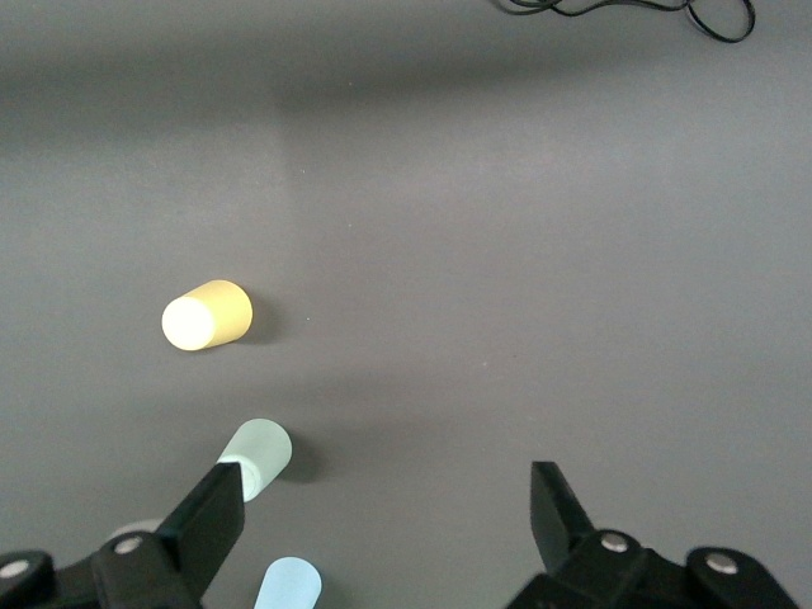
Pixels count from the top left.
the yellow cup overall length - 9.9 cm
